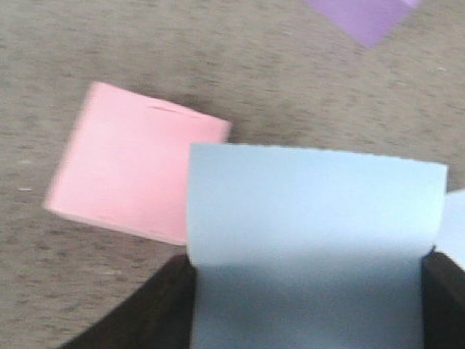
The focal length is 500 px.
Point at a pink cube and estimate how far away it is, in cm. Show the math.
Pixel: (120, 176)
Endpoints: (116, 228), (159, 100)
Size in pixels = sqrt((159 - 116)^2 + (228 - 100)^2) = 135 px
True size: about 6.1 cm
Depth = focal length * true size / size in pixels = 500 * 6.1 / 135 = 22.6 cm
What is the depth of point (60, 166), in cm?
26.9
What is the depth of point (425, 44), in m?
0.353
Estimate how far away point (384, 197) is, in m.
0.110
